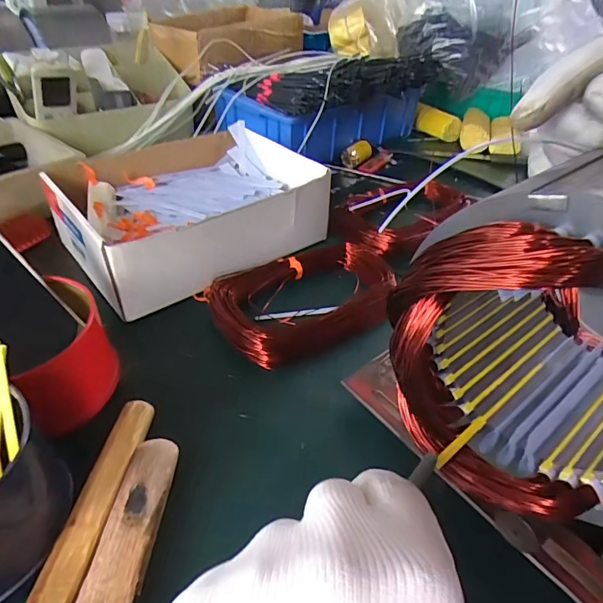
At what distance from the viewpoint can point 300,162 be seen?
1.589 ft

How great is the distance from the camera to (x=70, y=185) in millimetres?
449

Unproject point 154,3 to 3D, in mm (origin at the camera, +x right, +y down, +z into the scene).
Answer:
(-364, -739, 1086)

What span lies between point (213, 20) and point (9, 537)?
932 mm

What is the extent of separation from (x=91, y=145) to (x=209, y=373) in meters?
0.440

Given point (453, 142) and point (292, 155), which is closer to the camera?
point (292, 155)

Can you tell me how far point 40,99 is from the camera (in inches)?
21.53

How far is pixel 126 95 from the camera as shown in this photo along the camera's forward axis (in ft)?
2.035

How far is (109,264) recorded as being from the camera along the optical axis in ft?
1.120

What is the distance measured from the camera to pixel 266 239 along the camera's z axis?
0.438 m

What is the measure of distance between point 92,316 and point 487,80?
802 millimetres

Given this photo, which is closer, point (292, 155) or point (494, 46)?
point (292, 155)

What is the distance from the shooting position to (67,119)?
1.902ft

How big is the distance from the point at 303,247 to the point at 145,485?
0.297 meters

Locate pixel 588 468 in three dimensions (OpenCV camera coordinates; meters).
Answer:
(0.129, 0.075, 0.197)

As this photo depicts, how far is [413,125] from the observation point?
2.627 feet

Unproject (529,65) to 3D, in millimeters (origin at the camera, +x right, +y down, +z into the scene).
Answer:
(424, -437, 813)

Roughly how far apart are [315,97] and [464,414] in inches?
19.61

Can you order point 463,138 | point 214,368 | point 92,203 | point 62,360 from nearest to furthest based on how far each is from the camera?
point 62,360 → point 214,368 → point 92,203 → point 463,138

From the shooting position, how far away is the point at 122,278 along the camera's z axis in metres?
0.353

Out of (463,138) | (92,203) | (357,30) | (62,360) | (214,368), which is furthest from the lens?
(357,30)

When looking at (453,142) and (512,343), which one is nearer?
(512,343)

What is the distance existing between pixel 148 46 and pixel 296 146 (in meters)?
0.293
